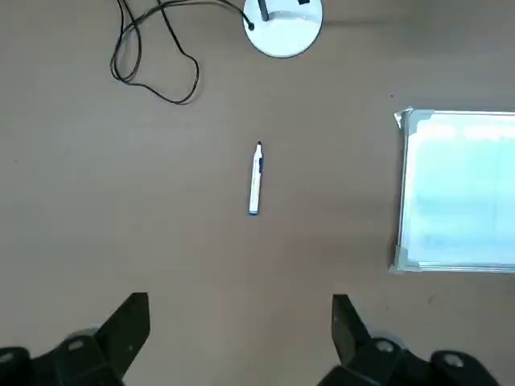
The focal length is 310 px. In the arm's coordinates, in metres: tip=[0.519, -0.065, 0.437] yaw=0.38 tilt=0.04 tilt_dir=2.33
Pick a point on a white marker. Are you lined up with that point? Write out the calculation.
White marker: pixel (255, 178)
Where the gripper would land: (262, 203)
Offset right in the image ≈ -0.011 m
Offset up in the image ≈ 0.048 m
Image right, in the arm's axes = (cos(yaw), sin(yaw)) = (cos(0.38), sin(0.38)) = (0.929, 0.371)
Image up, in the arm's axes = (-sin(yaw), cos(yaw)) = (-0.371, 0.929)
Move = offset right · image right + offset up · image up = -0.011 · (0.929, 0.371) + 0.048 · (-0.371, 0.929) = (-0.028, 0.041) m
Goal = tip + move = (0.519, -0.065) + (-0.028, 0.041) = (0.491, -0.024) m
Length of the move = √((-0.028)² + 0.041²) = 0.050 m
Lined up (within 0.02 m)? 0.050 ≥ 0.02, so no
